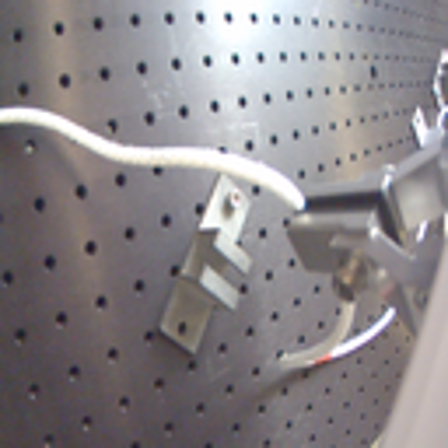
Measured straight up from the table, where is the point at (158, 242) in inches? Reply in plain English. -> Its height is 0.0 inches.
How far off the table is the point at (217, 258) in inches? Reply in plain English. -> Its height is 0.7 inches.
